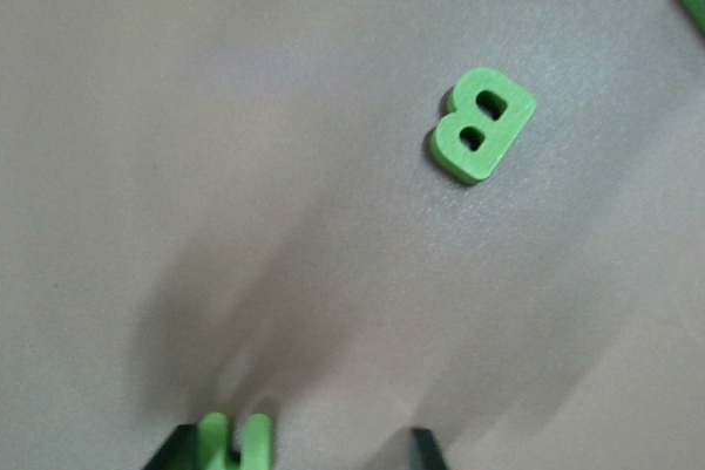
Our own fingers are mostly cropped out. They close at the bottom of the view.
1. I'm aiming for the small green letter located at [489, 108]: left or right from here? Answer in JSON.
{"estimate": "right"}
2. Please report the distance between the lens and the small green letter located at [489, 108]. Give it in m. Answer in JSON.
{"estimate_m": 0.144}
